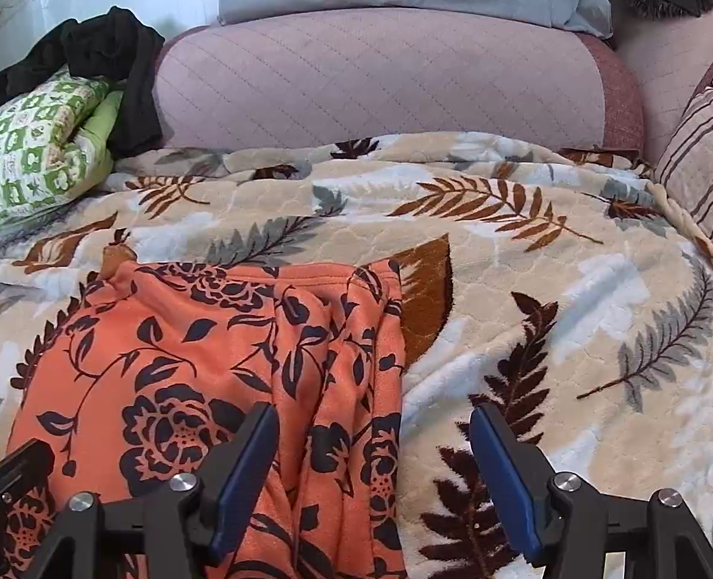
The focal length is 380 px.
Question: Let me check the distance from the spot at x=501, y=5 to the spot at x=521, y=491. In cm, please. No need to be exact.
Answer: 60

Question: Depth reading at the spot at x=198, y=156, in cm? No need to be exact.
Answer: 45

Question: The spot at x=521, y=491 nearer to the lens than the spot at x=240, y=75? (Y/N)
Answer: Y

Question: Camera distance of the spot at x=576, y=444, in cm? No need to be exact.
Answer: 18

